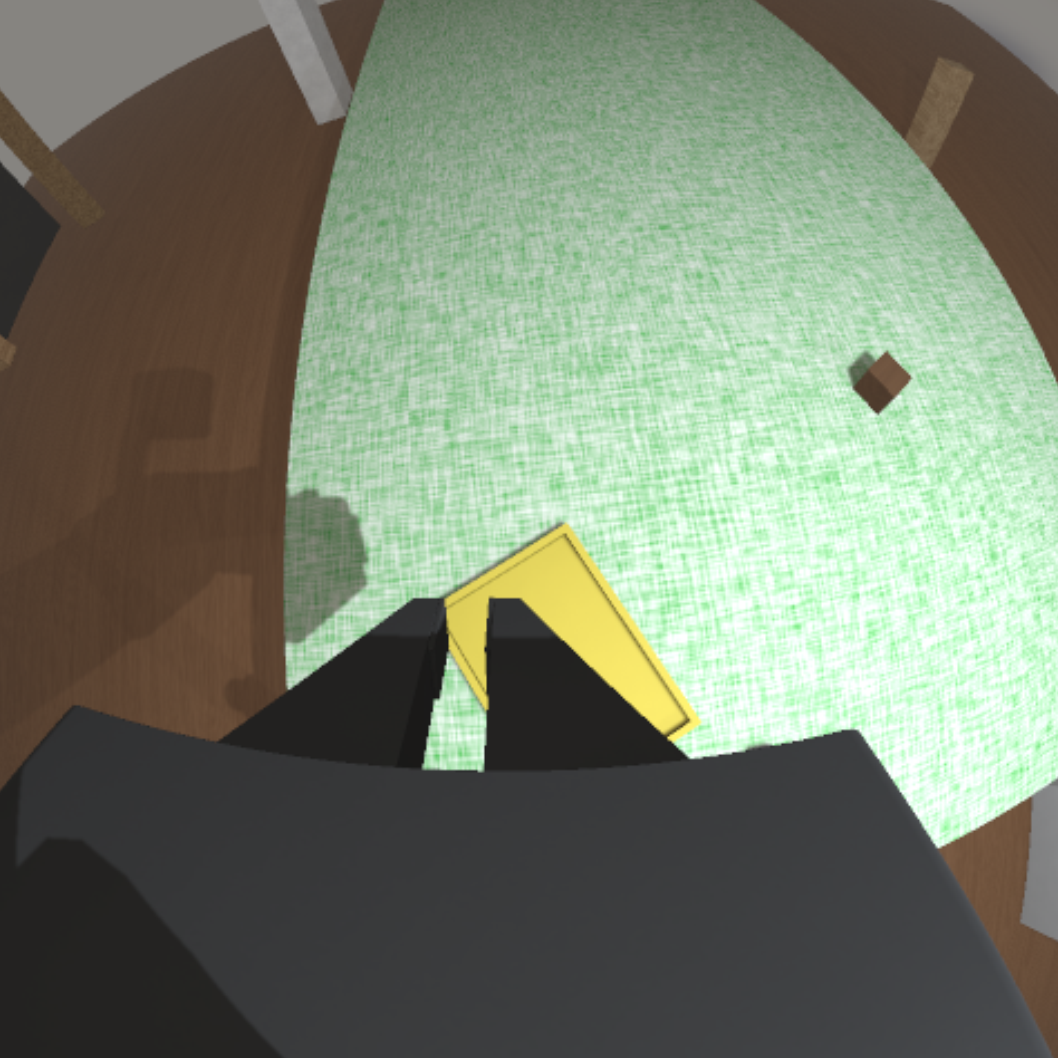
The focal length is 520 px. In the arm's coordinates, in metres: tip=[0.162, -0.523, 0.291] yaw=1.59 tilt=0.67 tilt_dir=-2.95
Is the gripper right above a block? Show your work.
Block: at (882, 382)
Spot straight below the gripper: (551, 645)
Gap right in the image ~ 0.279 m
Gap up in the image ~ 0.179 m
Image right, in the arm's axes = (cos(yaw), sin(yaw)) = (cos(1.59), sin(1.59)) = (-0.019, 1.000)
Image up, in the arm's axes = (-sin(yaw), cos(yaw)) = (-1.000, -0.019)
Move = gap right * image right + gap up * image up = 0.279 * (-0.019, 1.000) + 0.179 * (-1.000, -0.019) = (-0.184, 0.276) m
Target = tip + move = (0.162, -0.523) + (-0.184, 0.276) = (-0.022, -0.247) m
Length of the move = sqrt((-0.184)**2 + 0.276**2) = 0.332 m
Lined up (within 0.02 m)? 0.332 >= 0.02, so no
